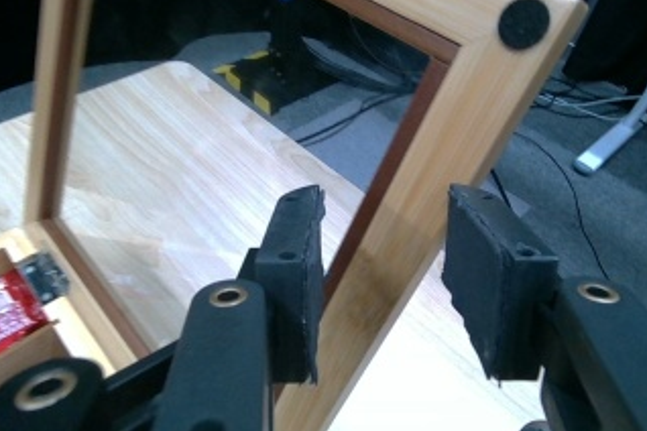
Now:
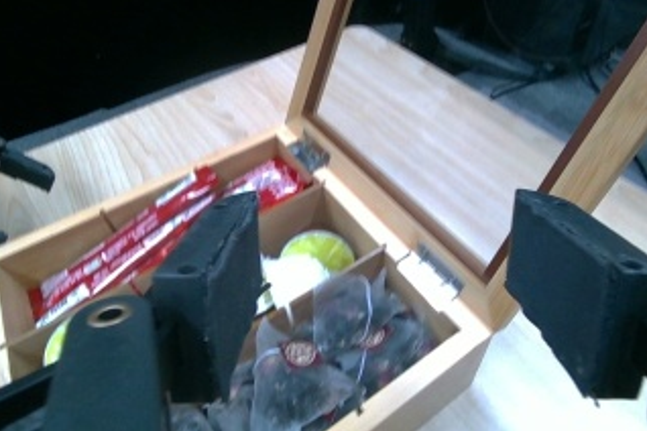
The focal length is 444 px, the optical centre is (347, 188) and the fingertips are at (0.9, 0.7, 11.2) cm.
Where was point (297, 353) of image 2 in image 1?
out of view
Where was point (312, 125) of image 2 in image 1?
[50, 236]
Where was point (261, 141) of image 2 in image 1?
out of view
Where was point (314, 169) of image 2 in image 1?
[48, 300]
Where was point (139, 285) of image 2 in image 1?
out of view
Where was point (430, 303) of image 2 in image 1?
out of view
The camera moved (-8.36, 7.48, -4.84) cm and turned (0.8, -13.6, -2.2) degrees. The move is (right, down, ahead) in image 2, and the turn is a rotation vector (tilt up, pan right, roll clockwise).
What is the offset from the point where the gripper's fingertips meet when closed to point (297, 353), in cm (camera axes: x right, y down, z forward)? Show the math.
Same point in image 1: out of view, so can't triangulate
Depth by eye ~ 23.8 cm
Right of the camera = (x - centre x) * depth / focal length = (297 - 347) * 23.8 / 444 = -2.7 cm
Down from the camera = (y - centre y) * depth / focal length = (353 - 188) * 23.8 / 444 = 8.8 cm
Offset = (right, down, depth) - fingertips = (-2.7, 8.8, 23.8) - (0.9, 0.7, 11.2) = (-3.6, 8.1, 12.6) cm
Would closing now pinch that exact spot? no
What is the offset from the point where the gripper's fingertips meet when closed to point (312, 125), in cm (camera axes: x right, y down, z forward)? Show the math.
Same point in image 1: (50, 236)
Lens distortion: small
Without the rotation = (50, 236) rotated by (-0.8, 13.6, 2.2) degrees = (182, 228)
Parallax in x = 182 - 312 = -130 px
Pixels from centre = 182 - 347 = -165 px
Depth = (focal length * move right - pixels from centre * move ahead) / parallax = (444 * (-8.36) - (-165) * (-4.84)) / (-130) = (-3711.84 - 798.6) / (-130) = -4510.44 / (-130) = 34.7 cm
Right of the camera = (x - centre x) * depth / focal length = (312 - 347) * 34.7 / 444 = -2.7 cm
Down from the camera = (y - centre y) * depth / focal length = (125 - 188) * 34.7 / 444 = -4.9 cm
Offset = (right, down, depth) - fingertips = (-2.7, -4.9, 34.7) - (0.9, 0.7, 11.2) = (-3.6, -5.6, 23.5) cm
Would closing now pinch that exact spot? no
